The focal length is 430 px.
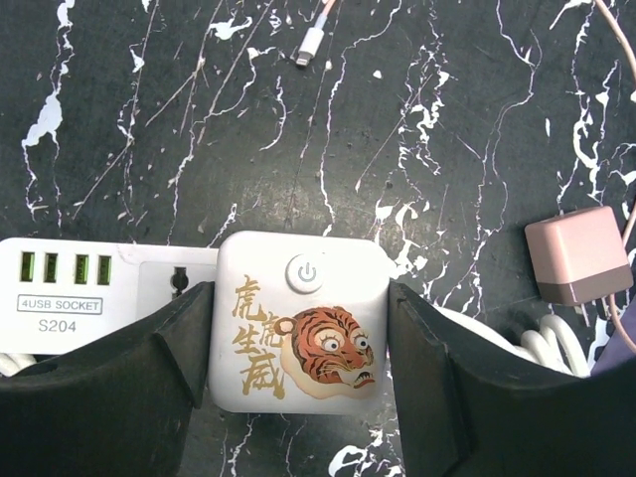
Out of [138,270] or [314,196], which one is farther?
[314,196]

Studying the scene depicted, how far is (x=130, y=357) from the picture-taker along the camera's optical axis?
3.35 inches

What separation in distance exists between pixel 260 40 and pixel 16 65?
119 millimetres

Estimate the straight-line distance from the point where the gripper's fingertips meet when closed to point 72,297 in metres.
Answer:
0.105

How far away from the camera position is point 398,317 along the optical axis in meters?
0.125

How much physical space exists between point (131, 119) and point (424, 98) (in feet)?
0.504

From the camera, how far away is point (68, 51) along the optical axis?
8.38 inches

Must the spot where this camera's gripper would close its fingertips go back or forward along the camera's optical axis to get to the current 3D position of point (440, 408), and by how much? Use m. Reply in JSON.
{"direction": "back", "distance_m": 0.064}

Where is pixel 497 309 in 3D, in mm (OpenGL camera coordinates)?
(100, -40, -239)

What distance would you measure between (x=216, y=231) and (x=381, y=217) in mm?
87

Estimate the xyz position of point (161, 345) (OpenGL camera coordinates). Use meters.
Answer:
(-0.036, -0.025, -0.100)

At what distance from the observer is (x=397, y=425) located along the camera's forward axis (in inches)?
9.12

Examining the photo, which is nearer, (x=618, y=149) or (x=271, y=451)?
(x=271, y=451)

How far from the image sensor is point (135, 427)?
0.283 ft

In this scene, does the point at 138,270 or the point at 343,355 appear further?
the point at 138,270

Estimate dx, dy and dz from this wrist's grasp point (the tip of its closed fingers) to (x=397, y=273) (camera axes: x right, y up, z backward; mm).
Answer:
(49, 0, -83)

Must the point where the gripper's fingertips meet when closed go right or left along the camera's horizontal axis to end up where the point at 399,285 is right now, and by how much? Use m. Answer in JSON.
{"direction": "right", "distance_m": 0.033}

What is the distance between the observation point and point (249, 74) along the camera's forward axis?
0.733 feet

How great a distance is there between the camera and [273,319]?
13.2 centimetres

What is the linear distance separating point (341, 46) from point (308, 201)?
0.085m

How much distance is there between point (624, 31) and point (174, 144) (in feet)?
0.871

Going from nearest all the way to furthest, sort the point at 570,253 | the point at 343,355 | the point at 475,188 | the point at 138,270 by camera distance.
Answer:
the point at 343,355 → the point at 138,270 → the point at 570,253 → the point at 475,188

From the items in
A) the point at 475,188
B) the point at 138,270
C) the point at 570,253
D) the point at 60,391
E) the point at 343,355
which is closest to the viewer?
the point at 60,391

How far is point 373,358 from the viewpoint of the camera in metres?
0.136

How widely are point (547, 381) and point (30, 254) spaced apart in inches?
7.72

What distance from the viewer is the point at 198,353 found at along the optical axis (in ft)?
0.425

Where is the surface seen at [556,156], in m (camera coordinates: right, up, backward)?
(0.136, 0.047, -0.244)
